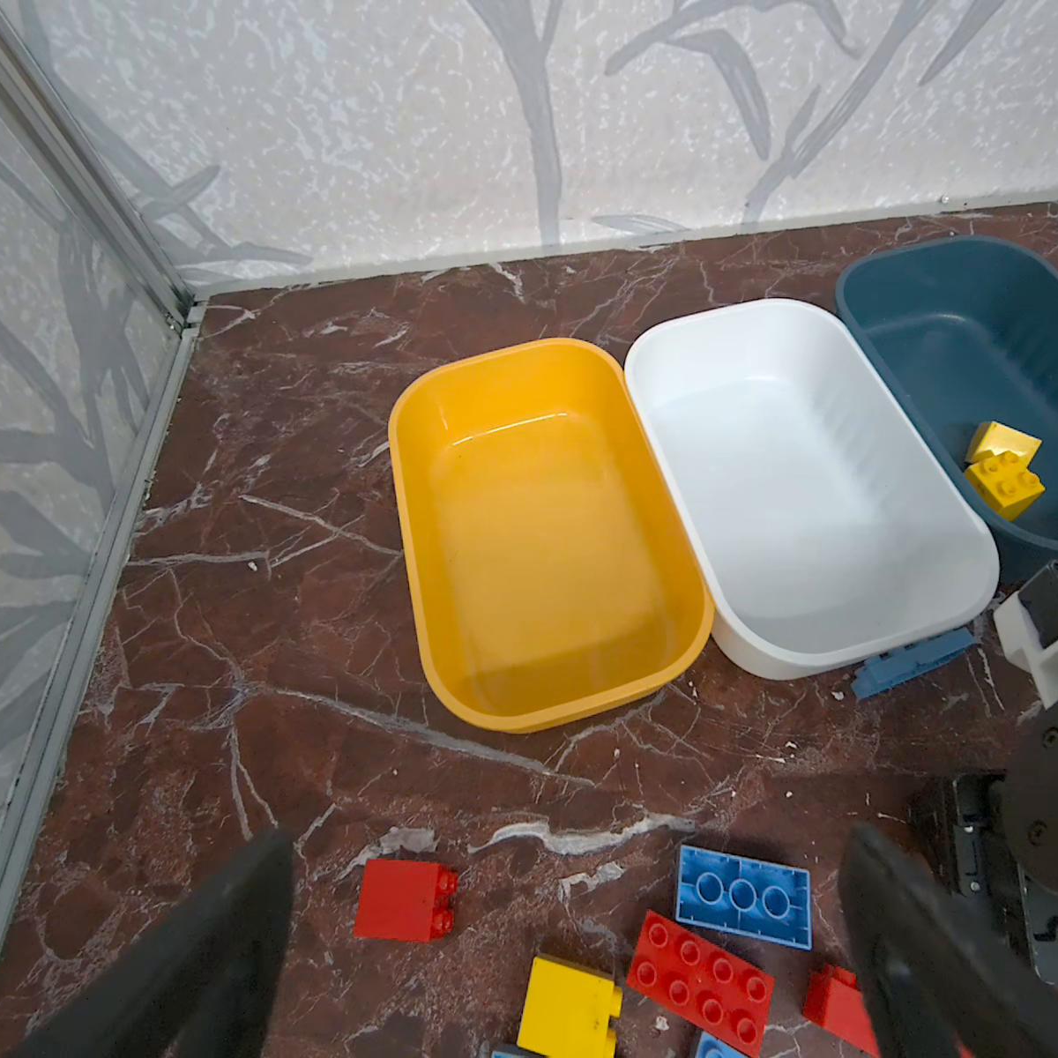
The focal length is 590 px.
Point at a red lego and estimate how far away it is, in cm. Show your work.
Location: (406, 890)
Edges: (360, 897), (449, 904)
Apparent span = sqrt((449 - 360)^2 + (904 - 897)^2) = 89 px
Real span ≈ 4.4 cm
Depth = focal length * real span / apparent span = 590 * 4.4 / 89 = 29.2 cm
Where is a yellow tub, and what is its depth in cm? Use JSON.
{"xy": [564, 611], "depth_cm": 39.1}
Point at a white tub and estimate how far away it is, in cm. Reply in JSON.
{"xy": [846, 553], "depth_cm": 40.0}
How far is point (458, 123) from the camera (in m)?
0.51
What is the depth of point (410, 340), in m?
0.53
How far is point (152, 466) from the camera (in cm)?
48.4
